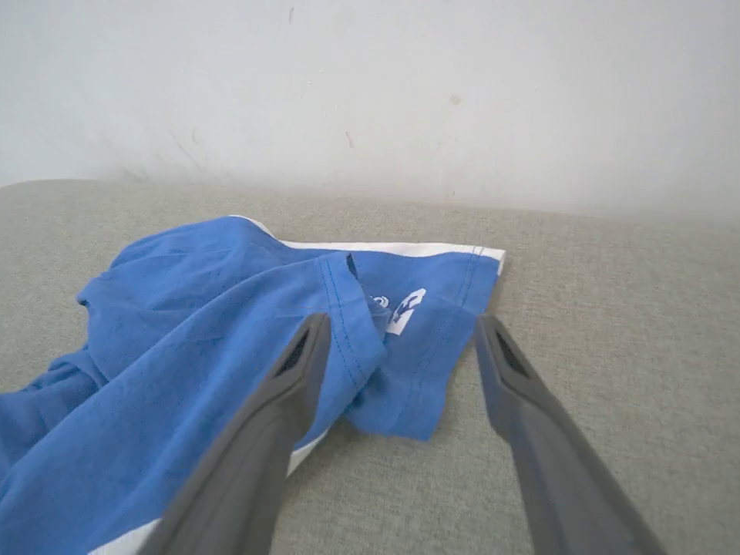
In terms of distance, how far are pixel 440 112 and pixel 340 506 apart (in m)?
0.331

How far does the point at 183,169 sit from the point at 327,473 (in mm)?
534

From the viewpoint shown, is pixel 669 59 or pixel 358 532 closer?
pixel 358 532

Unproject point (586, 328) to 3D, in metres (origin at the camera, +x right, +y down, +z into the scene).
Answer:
(0.127, 0.031, 0.215)

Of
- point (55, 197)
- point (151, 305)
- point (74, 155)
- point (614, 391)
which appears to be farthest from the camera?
point (74, 155)

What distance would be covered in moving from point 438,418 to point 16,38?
690 millimetres

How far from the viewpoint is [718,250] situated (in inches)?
9.60

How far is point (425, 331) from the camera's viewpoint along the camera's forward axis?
0.212 m

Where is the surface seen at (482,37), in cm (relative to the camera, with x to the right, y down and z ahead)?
(9.0, -19.3, 29.6)

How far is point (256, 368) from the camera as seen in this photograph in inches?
7.30

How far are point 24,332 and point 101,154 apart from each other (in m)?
0.454

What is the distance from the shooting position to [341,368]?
17.8 cm

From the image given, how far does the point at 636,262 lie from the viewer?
0.806 ft

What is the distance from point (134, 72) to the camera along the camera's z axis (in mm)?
467

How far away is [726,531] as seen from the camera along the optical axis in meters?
0.143

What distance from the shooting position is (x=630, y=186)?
0.339m

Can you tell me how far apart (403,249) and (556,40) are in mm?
200

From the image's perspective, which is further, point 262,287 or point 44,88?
point 44,88

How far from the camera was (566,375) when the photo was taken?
0.197 metres

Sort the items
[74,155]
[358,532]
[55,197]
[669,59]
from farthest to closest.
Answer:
[74,155], [55,197], [669,59], [358,532]

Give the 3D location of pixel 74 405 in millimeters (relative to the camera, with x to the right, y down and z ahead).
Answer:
(-150, 65, 201)

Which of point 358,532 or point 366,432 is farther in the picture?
point 366,432

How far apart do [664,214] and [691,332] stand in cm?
19.8
